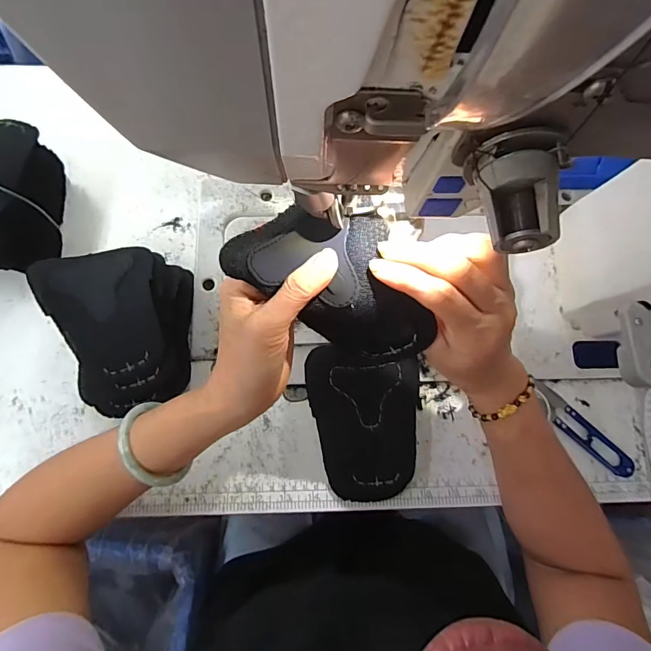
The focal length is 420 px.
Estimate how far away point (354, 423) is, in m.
0.39
